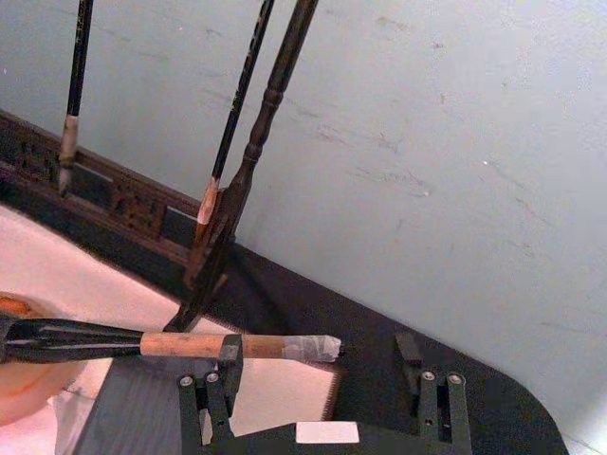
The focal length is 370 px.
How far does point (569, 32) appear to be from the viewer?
12.50 inches

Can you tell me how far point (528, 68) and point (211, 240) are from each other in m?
0.32

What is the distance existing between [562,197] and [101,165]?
0.42m

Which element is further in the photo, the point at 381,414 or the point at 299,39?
the point at 381,414

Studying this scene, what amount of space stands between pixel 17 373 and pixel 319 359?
18.1cm

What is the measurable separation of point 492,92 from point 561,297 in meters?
0.23

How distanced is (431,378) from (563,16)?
1.125 feet

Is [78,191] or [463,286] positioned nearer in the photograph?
[78,191]

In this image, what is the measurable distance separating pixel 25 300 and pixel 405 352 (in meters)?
0.27

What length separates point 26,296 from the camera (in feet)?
0.95

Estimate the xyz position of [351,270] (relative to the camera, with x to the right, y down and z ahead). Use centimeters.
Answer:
(6.1, 5.2, 45.3)

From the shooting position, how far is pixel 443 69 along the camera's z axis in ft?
1.16

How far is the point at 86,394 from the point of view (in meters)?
0.24

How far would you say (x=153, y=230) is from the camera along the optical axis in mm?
311

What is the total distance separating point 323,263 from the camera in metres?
0.46

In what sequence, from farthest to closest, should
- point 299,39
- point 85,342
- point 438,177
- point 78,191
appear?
1. point 438,177
2. point 78,191
3. point 299,39
4. point 85,342

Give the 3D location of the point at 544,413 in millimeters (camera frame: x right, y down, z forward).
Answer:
(258, 197, 391)

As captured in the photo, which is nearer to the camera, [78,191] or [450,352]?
[78,191]

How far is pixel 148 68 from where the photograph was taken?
17.00 inches

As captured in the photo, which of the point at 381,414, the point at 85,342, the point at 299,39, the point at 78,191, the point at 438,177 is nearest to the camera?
the point at 85,342

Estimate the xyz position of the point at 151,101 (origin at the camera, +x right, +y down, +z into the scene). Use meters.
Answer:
(-0.180, -0.152, 0.446)

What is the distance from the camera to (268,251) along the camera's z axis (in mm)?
474

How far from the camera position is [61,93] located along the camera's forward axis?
47.4 cm
